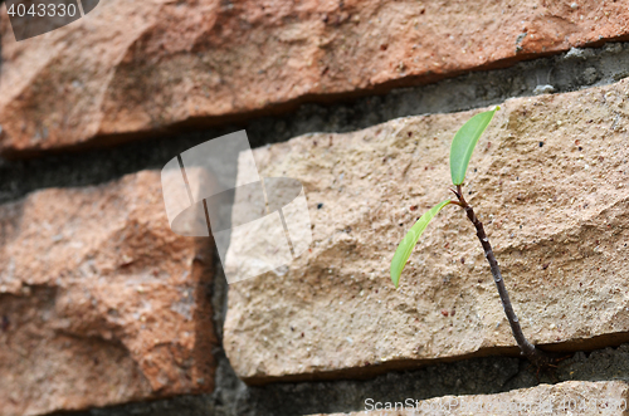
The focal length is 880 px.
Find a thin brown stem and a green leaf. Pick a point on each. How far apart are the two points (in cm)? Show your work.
Thin brown stem: pixel (502, 289), depth ≈ 22.2 cm
Green leaf: pixel (411, 241), depth ≈ 21.7 cm
Gap in the image plane ≈ 2.6 cm
Depth gap = 22.2 − 21.7 = 0.5 cm
Distance = √(gap in the image plane² + depth gap²) = √(2.6² + 0.5²) = 2.6 cm
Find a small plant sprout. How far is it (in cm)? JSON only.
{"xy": [419, 228], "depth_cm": 21.7}
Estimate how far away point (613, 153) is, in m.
0.240
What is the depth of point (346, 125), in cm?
28.6
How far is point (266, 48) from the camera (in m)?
0.287
